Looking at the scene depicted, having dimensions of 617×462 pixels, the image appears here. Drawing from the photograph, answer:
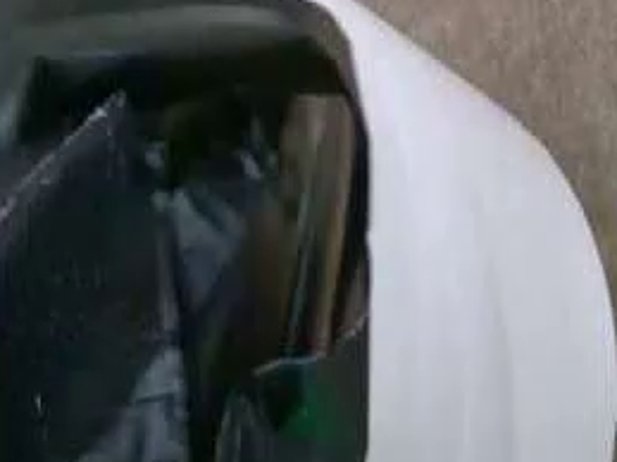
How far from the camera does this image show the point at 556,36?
36.7 cm

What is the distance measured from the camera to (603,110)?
0.35 metres

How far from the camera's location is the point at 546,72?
37.0 centimetres

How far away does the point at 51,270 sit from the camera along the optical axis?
98mm

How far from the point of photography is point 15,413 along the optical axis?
0.300ft

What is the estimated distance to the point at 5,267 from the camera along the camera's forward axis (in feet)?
0.29

